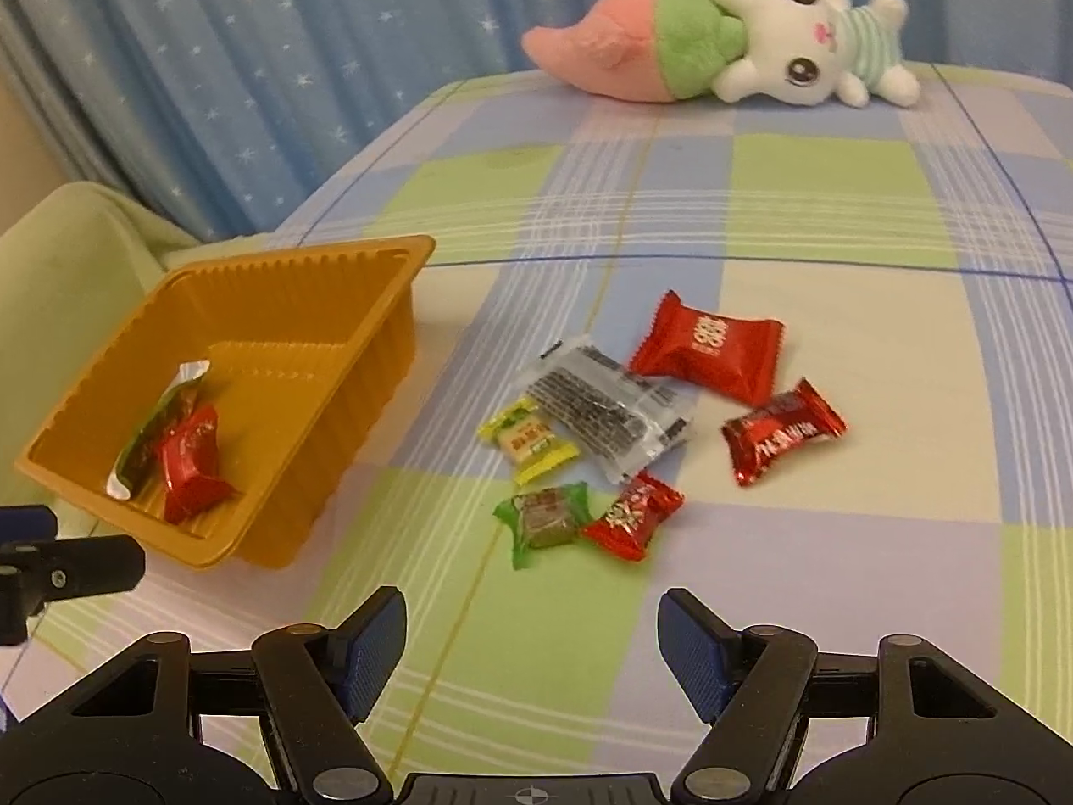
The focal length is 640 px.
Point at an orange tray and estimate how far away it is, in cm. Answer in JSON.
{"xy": [397, 338], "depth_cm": 34.2}
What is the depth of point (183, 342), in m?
0.449
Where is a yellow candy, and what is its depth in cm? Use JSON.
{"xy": [529, 439], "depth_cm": 29.6}
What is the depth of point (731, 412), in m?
0.286
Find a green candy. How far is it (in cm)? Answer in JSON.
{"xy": [546, 520], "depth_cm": 26.0}
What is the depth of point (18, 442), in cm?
93.3
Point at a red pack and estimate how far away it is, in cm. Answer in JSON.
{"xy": [707, 346], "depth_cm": 28.5}
